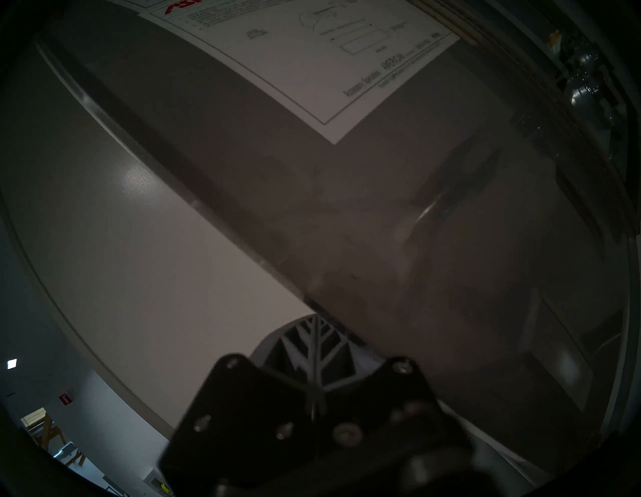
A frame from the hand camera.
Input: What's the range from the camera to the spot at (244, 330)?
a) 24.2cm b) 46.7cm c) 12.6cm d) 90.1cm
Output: b
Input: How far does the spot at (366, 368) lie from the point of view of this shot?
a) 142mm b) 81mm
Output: b
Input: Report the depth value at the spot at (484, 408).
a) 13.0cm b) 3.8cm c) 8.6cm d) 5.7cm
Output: a
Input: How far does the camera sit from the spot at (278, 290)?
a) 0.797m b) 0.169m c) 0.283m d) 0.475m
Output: d
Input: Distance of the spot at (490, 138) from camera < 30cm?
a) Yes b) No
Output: a
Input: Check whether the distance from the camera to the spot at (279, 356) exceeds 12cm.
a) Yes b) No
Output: b
